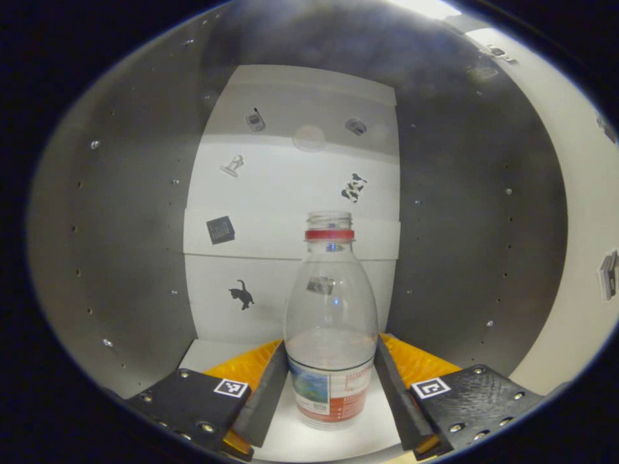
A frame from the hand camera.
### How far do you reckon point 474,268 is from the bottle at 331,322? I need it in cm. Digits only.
19.6

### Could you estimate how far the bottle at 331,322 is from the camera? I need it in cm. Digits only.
9.9

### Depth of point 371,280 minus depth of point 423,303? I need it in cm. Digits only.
7.8

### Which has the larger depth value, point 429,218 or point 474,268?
point 429,218

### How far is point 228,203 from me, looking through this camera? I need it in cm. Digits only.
29.6

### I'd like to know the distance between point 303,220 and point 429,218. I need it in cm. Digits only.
19.4

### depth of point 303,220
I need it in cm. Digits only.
31.6

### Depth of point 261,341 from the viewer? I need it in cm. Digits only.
31.0

